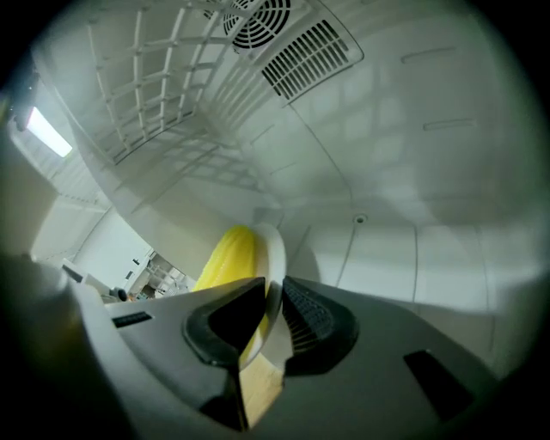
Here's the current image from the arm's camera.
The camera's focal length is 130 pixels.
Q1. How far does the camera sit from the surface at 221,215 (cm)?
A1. 21.0 centimeters

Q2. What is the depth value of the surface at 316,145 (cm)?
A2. 13.8 centimeters

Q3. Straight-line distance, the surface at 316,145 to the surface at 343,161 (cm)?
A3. 3.6 centimeters

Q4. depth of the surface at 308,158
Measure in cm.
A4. 15.7 centimeters

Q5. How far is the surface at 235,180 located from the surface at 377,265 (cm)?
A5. 23.7 centimeters

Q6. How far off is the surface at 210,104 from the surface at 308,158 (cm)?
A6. 18.7 centimeters

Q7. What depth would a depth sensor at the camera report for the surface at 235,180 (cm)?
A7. 22.6 centimeters

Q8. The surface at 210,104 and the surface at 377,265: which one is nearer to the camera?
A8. the surface at 377,265

